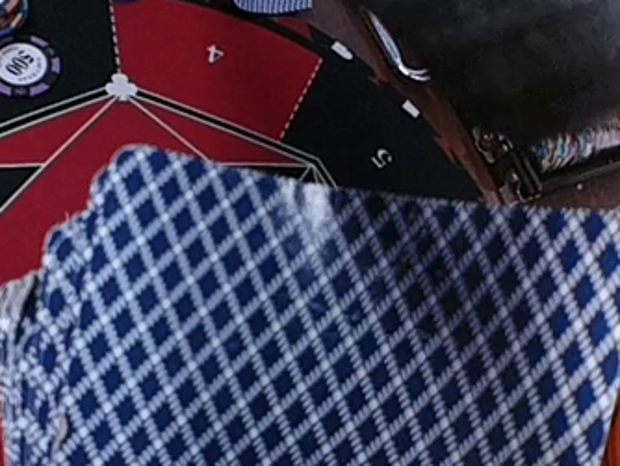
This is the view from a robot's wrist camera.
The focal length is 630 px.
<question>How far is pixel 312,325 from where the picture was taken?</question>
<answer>roughly 0.060 m</answer>
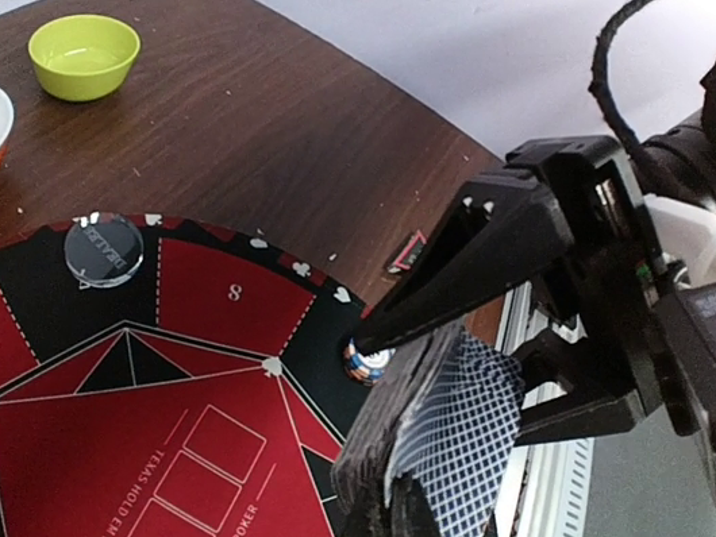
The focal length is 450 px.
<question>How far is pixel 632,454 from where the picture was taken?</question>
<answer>roughly 0.427 m</answer>
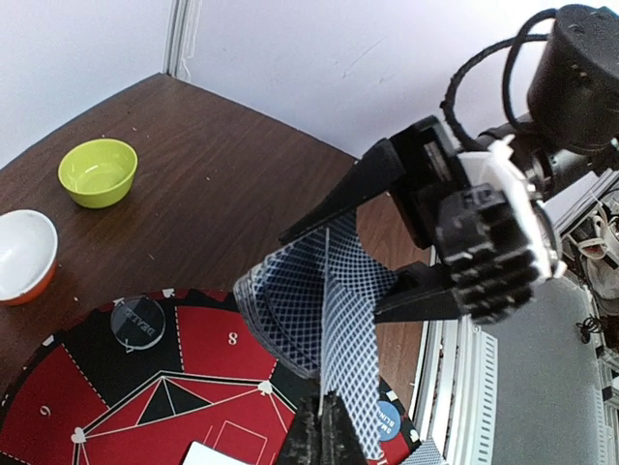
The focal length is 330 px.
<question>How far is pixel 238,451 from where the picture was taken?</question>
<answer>roughly 0.265 m</answer>
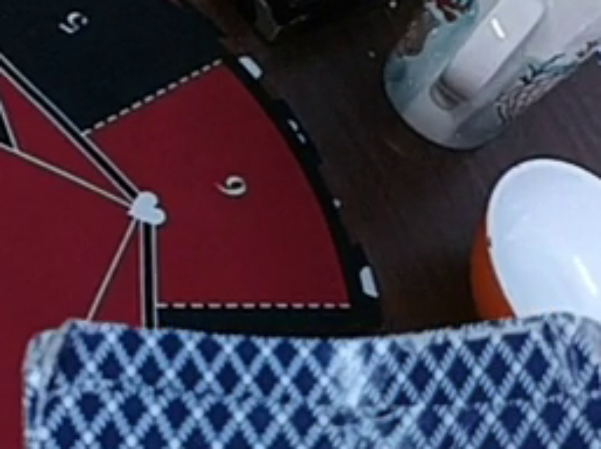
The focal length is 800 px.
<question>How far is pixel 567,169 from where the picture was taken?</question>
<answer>roughly 0.381 m</answer>
